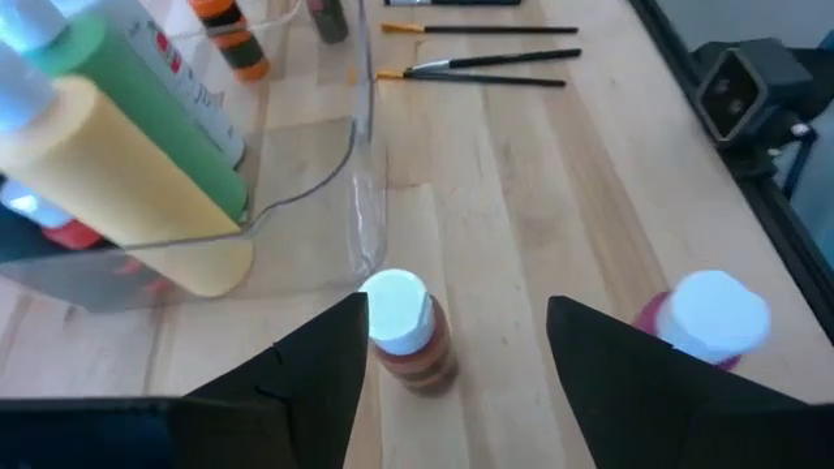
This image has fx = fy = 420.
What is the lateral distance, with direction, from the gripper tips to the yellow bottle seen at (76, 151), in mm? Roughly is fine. Looks like 148 mm to the left.
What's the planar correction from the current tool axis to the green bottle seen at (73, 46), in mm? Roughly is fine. Correction is 167 mm to the left and 73 mm up.
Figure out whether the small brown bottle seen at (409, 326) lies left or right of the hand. Left, no doubt.
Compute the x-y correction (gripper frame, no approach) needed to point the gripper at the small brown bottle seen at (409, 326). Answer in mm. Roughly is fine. In gripper coordinates, pointing the fingers straight at the small brown bottle seen at (409, 326) calls for a shift of 14 mm to the left and 23 mm down.
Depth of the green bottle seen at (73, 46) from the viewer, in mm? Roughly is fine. Estimated at 189 mm.
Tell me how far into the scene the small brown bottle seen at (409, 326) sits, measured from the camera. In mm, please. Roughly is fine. Approximately 146 mm.
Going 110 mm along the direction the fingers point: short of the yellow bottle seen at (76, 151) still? nope
